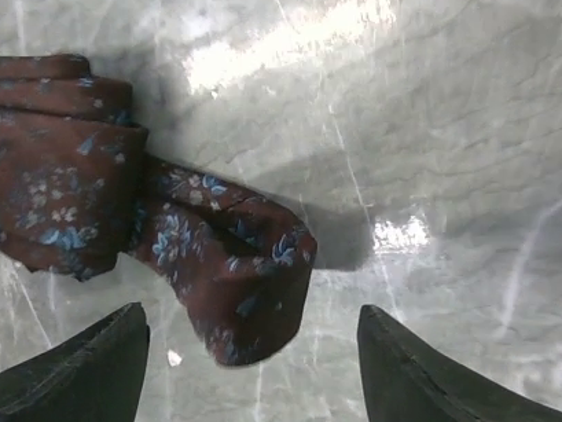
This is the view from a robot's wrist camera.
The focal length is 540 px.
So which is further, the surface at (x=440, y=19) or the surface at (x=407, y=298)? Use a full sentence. Comparing the surface at (x=407, y=298) and the surface at (x=440, y=19), the more distant object is the surface at (x=407, y=298).
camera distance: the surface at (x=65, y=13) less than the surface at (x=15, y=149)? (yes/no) No.
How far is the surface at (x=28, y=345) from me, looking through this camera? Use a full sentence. The estimated depth of the surface at (x=28, y=345) from the camera is 0.310 metres.
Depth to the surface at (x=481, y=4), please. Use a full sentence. The photo places the surface at (x=481, y=4) at a depth of 0.159 metres.
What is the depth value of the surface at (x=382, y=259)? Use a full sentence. Measured from the camera, the surface at (x=382, y=259) is 0.194 metres away.
